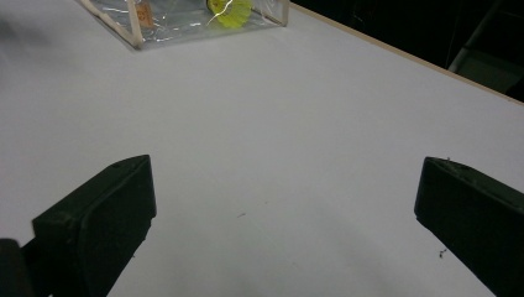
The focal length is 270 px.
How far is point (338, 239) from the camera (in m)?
0.165
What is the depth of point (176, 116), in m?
0.230
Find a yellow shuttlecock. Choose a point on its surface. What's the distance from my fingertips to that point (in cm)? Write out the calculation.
Where the fingertips would meet: pixel (282, 163), depth ≈ 11.2 cm
Yellow shuttlecock: pixel (235, 15), depth ≈ 40.3 cm
Forward = object depth - fingertip depth = 40.3 - 11.2 = 29.1 cm
Right of the fingertips ≈ -4.8 cm
Down from the fingertips ≈ -20.6 cm
Straight-line distance = √(forward² + right² + down²) = √(29.1² + (-4.8)² + (-20.6)²) = 36.0 cm
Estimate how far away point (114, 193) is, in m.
0.064
